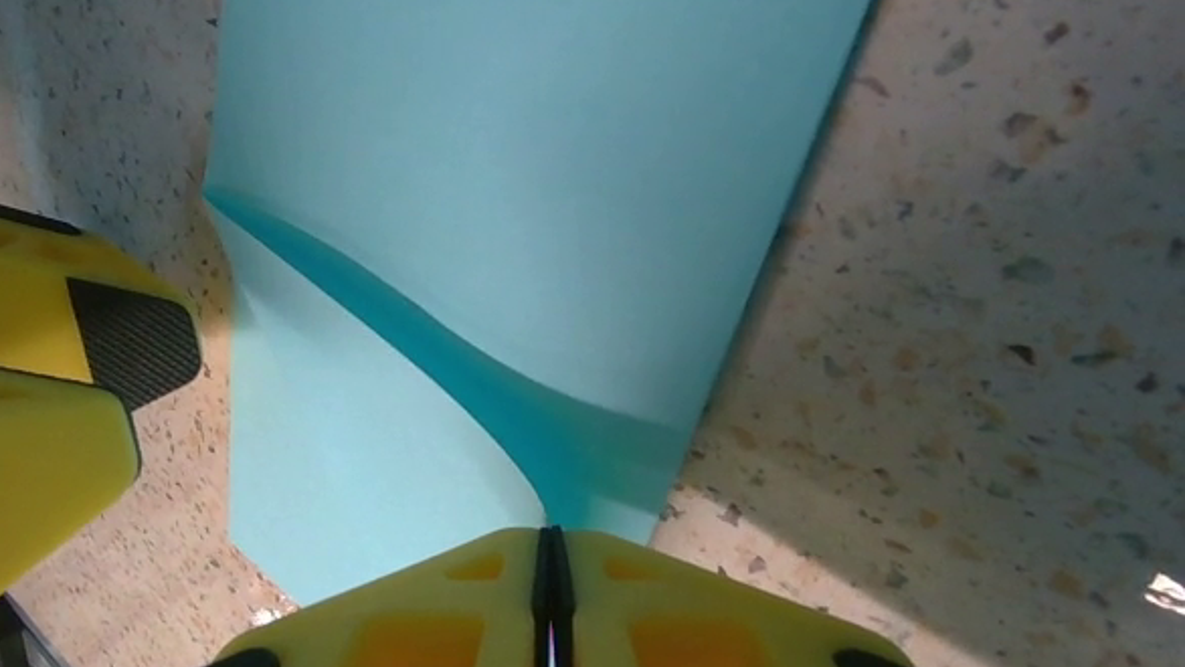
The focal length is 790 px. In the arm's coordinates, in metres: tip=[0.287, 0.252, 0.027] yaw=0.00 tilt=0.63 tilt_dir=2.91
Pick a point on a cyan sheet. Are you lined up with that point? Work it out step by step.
Cyan sheet: pixel (544, 21)
Spot straight below the gripper: (633, 488)
Offset right in the image ≈ -0.013 m
Offset up in the image ≈ 0.061 m
Image right, in the arm's axes = (cos(yaw), sin(yaw)) = (cos(0.00), sin(0.00)) = (1.000, 0.000)
Image up, in the arm's axes = (-sin(yaw), cos(yaw)) = (0.000, 1.000)
Move = offset right · image right + offset up · image up = -0.013 · (1.000, 0.000) + 0.061 · (0.000, 1.000) = (-0.013, 0.061) m
Goal = tip + move = (0.287, 0.252) + (-0.013, 0.061) = (0.274, 0.313) m
Distance to move = √((-0.013)² + 0.061²) = 0.062 m
Lined up (within 0.02 m)? 0.062 ≥ 0.02, so no
